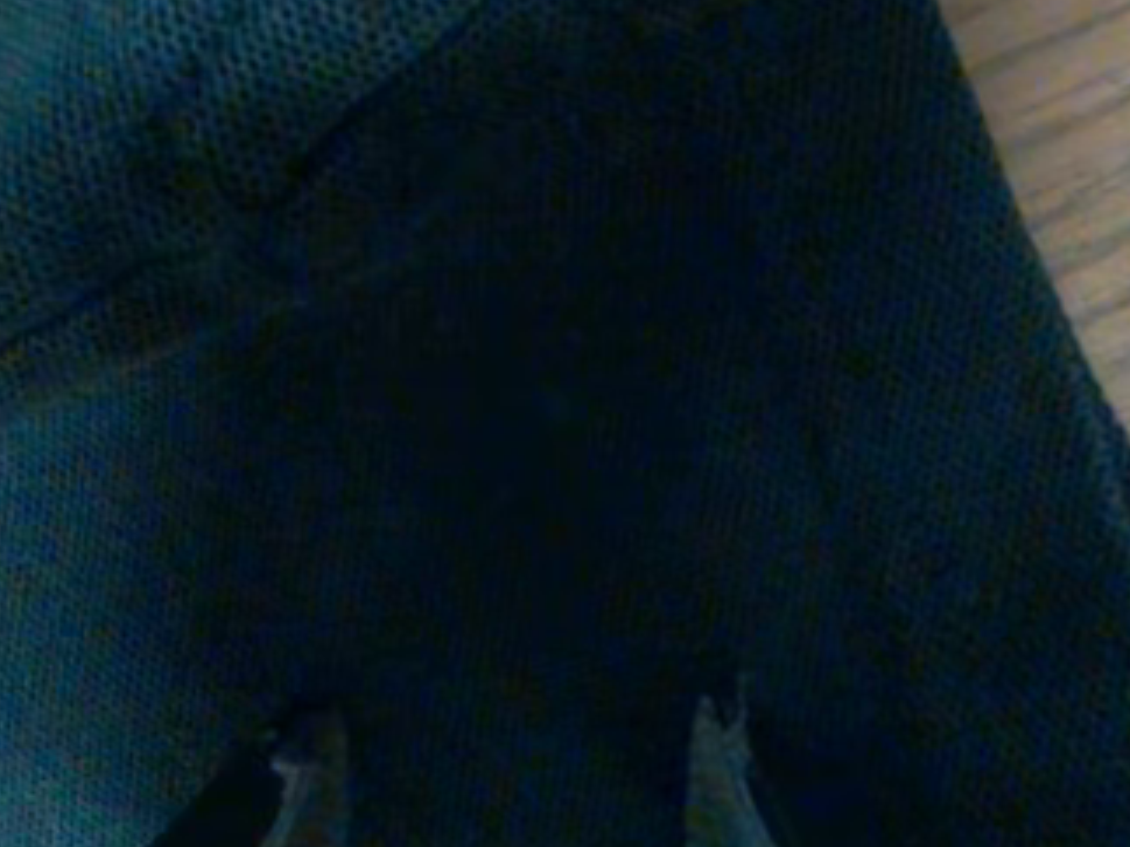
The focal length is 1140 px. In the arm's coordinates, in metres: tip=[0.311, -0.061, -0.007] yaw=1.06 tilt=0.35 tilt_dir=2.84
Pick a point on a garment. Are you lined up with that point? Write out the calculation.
Garment: at (225, 260)
Going straight down, the gripper lands at: (523, 761)
Offset right in the picture ≈ -0.025 m
Offset up in the picture ≈ 0.043 m
Picture right, in the arm's axes = (cos(yaw), sin(yaw)) = (cos(1.06), sin(1.06)) = (0.489, 0.872)
Picture up, in the arm's axes = (-sin(yaw), cos(yaw)) = (-0.872, 0.489)
Move = offset right × picture right + offset up × picture up = -0.025 × (0.489, 0.872) + 0.043 × (-0.872, 0.489) = (-0.050, -0.001) m
Goal = tip + move = (0.311, -0.061) + (-0.050, -0.001) = (0.261, -0.062) m
Distance to move = √((-0.050)² + (-0.001)²) = 0.050 m
Lined up (within 0.02 m)? 0.050 ≥ 0.02, so no
